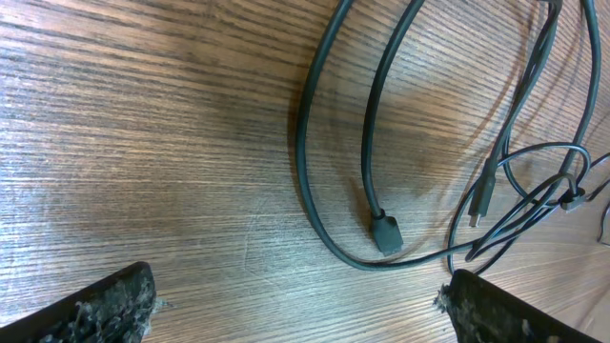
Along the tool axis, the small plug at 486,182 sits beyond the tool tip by 8.4 centimeters.
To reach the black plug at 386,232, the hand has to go right.
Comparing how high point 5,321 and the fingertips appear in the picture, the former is lower.
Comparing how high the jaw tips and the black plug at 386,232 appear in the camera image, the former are lower.
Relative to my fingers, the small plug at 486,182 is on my right.
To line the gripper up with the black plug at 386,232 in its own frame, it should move 4.2 centimeters right and 2.5 centimeters down.
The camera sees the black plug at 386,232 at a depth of 15.8 centimeters.
